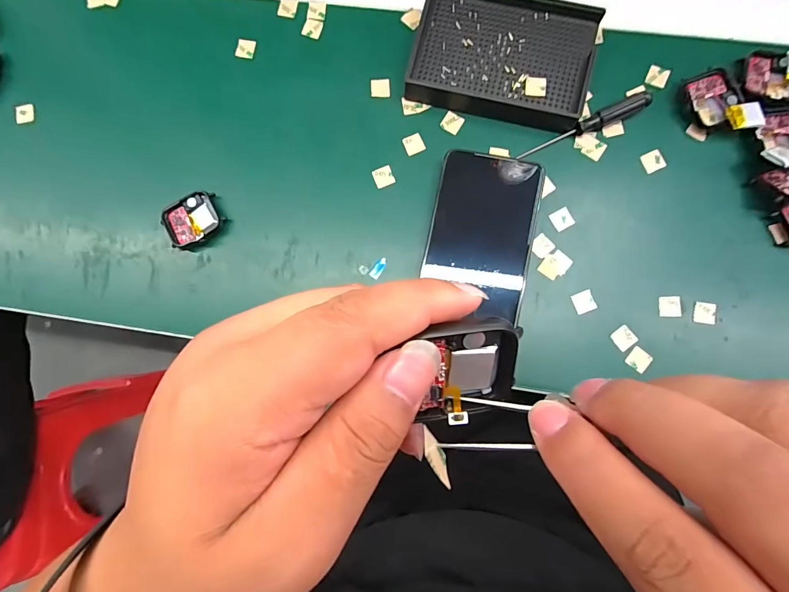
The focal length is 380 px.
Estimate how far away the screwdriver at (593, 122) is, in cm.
29.3
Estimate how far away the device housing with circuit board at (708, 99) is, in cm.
29.1
